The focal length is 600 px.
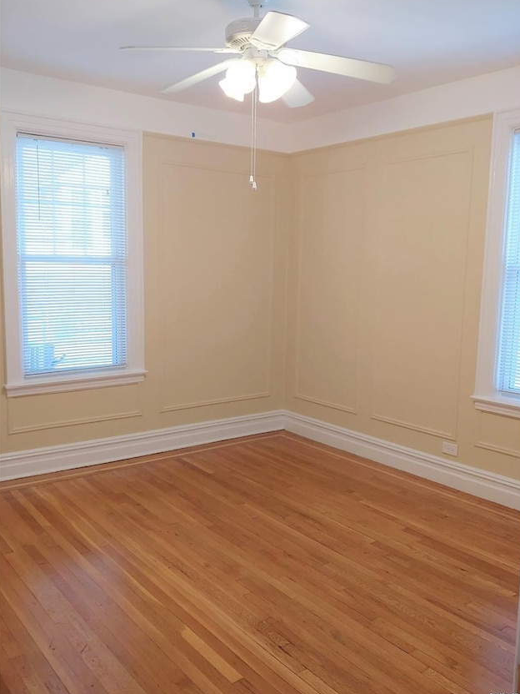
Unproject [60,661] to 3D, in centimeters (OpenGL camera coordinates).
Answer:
(-77, -122, -232)

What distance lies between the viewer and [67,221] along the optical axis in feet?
14.1

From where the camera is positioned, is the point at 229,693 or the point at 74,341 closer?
the point at 229,693

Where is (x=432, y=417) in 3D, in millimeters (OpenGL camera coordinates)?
(1258, -512, -4355)

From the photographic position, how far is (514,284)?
384 cm

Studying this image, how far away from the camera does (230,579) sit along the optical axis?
2.95 m

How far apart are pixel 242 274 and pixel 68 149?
68.4 inches

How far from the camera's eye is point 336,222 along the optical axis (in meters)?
5.00

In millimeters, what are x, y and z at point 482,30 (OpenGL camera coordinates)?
(1139, 1617, -3049)

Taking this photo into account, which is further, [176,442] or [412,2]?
[176,442]

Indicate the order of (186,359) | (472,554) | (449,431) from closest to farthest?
(472,554) → (449,431) → (186,359)

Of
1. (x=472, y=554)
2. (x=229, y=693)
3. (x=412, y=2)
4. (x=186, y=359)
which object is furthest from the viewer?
(x=186, y=359)

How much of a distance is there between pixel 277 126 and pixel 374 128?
3.32 ft

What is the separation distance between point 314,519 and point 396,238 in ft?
7.10

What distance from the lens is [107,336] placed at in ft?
15.1

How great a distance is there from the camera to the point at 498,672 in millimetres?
2301

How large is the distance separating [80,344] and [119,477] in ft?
3.38

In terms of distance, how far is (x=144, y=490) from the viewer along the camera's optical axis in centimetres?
409

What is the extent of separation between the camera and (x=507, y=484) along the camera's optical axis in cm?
389

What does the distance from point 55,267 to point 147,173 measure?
102cm

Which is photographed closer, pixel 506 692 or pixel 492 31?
pixel 506 692

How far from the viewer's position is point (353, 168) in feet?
15.8

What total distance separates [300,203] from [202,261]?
107 cm
